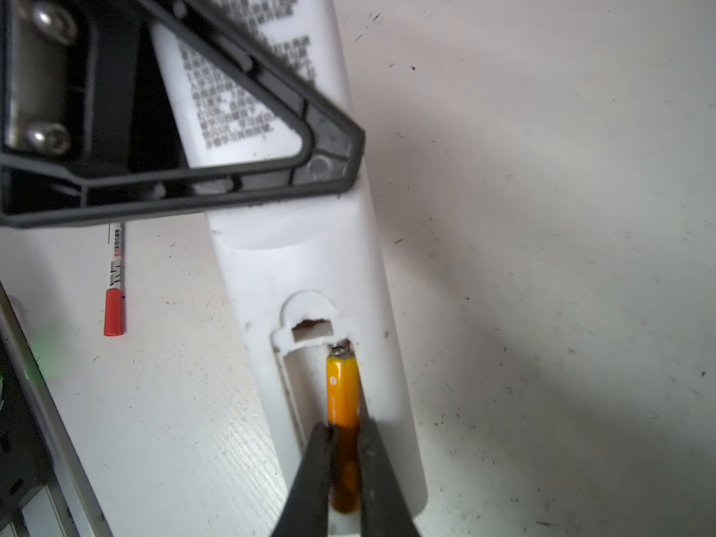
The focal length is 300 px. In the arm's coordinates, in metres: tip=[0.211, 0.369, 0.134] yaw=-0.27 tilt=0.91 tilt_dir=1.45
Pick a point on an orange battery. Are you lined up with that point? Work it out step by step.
Orange battery: pixel (342, 386)
Where the gripper would land if lowered straight down: (341, 436)
Gap right in the image ≈ 0.003 m
Gap up in the image ≈ 0.013 m
Image right, in the arm's axes = (cos(yaw), sin(yaw)) = (cos(-0.27), sin(-0.27)) = (0.964, -0.267)
Image up, in the arm's axes = (-sin(yaw), cos(yaw)) = (0.267, 0.964)
Move = gap right × image right + gap up × image up = 0.003 × (0.964, -0.267) + 0.013 × (0.267, 0.964) = (0.006, 0.012) m
Goal = tip + move = (0.211, 0.369) + (0.006, 0.012) = (0.217, 0.381) m
Length of the move = √(0.006² + 0.012²) = 0.013 m
Lined up (within 0.02 m)? 0.013 < 0.02, so yes
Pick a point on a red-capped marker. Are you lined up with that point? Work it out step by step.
Red-capped marker: pixel (114, 307)
Where the gripper would land if lowered straight down: (341, 436)
Gap right in the image ≈ -0.225 m
Gap up in the image ≈ 0.087 m
Image right, in the arm's axes = (cos(yaw), sin(yaw)) = (cos(-0.27), sin(-0.27)) = (0.964, -0.267)
Image up, in the arm's axes = (-sin(yaw), cos(yaw)) = (0.267, 0.964)
Move = gap right × image right + gap up × image up = -0.225 × (0.964, -0.267) + 0.087 × (0.267, 0.964) = (-0.194, 0.144) m
Goal = tip + move = (0.211, 0.369) + (-0.194, 0.144) = (0.017, 0.513) m
Length of the move = √((-0.194)² + 0.144²) = 0.242 m
Lined up (within 0.02 m)? 0.242 ≥ 0.02, so no
